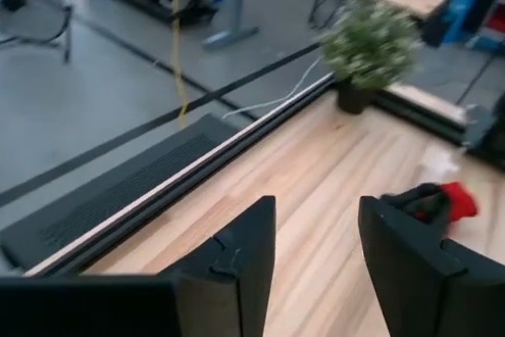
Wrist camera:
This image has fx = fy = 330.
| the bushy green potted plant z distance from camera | 0.572 meters |
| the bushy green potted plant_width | 0.164 meters |
